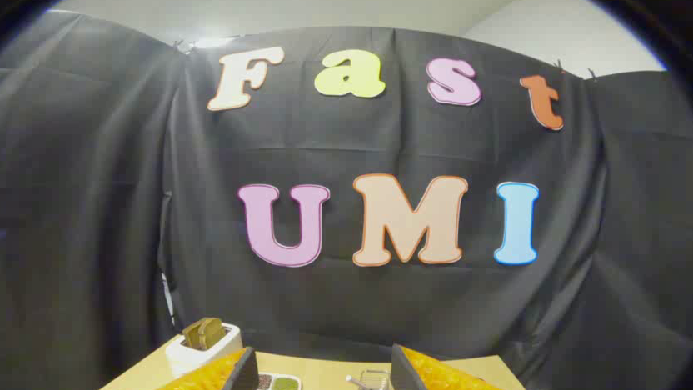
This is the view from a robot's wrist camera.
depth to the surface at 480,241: 29.1 in
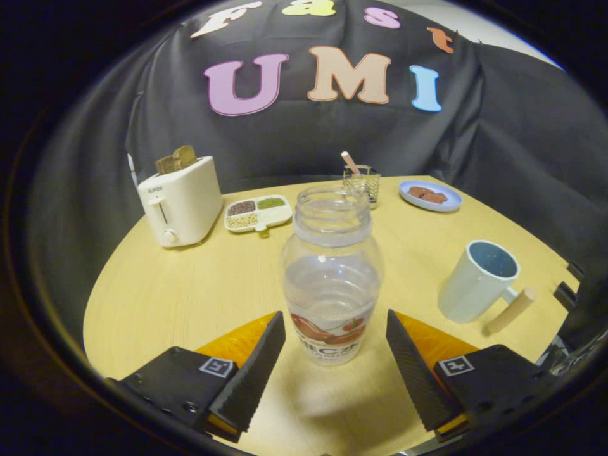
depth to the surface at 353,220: 3.4 in
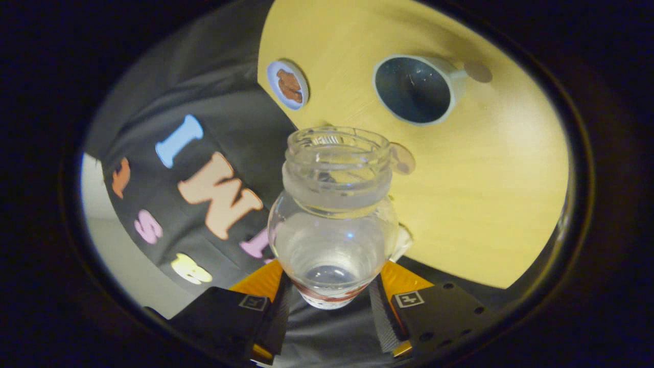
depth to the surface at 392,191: 17.9 in
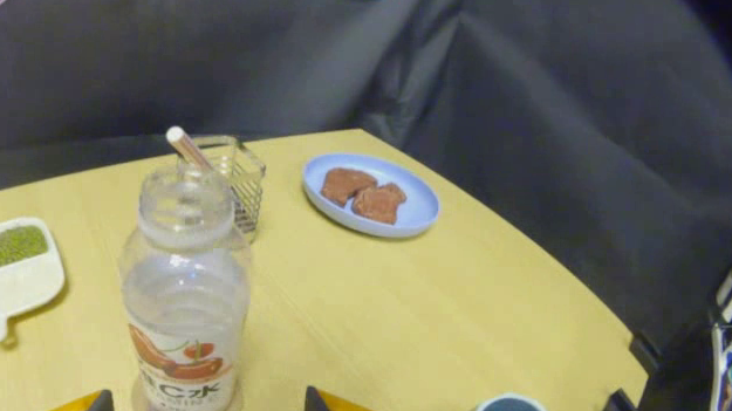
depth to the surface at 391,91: 35.9 in
